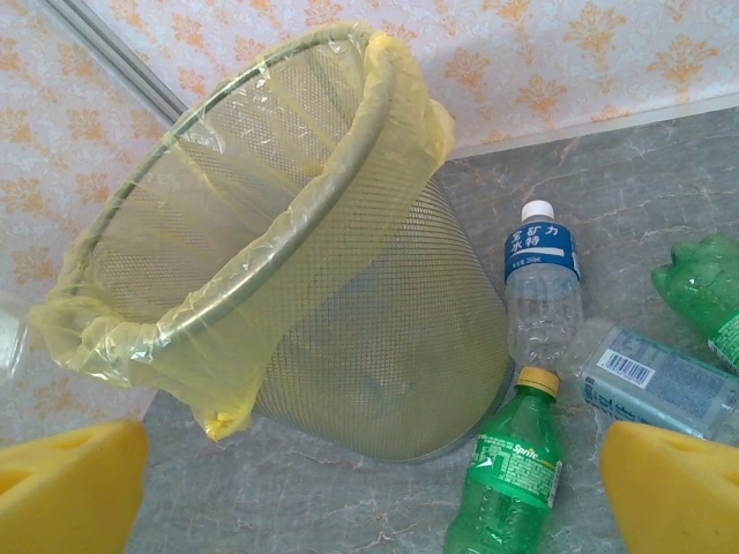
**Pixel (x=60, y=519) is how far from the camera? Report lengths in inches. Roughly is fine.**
about 3in

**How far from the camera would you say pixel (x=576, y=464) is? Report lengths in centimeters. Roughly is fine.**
about 34cm

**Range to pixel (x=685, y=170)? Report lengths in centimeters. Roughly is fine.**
about 43cm

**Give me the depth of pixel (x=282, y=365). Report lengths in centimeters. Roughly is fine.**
about 23cm

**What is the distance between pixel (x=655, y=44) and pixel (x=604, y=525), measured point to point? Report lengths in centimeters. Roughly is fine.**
about 45cm

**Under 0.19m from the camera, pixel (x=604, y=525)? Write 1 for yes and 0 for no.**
0

